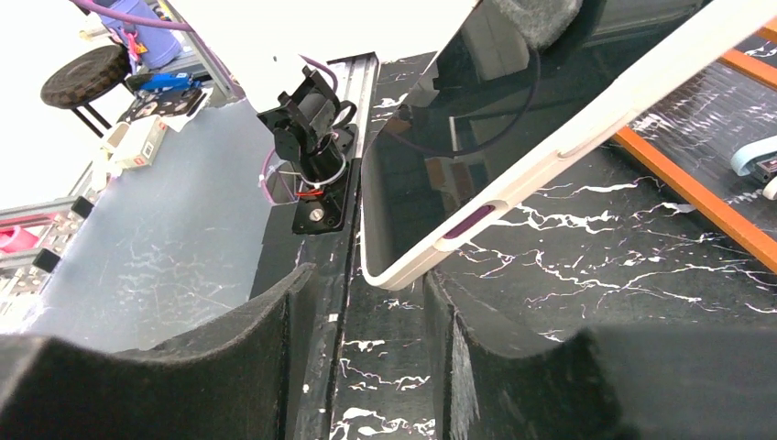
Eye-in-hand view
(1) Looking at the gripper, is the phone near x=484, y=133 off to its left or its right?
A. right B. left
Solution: A
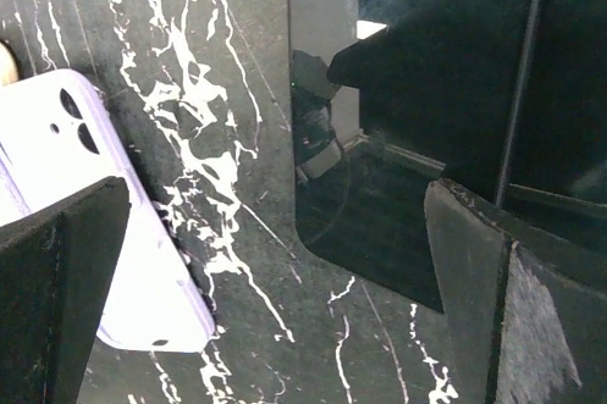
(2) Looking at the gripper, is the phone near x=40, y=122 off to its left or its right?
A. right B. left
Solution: B
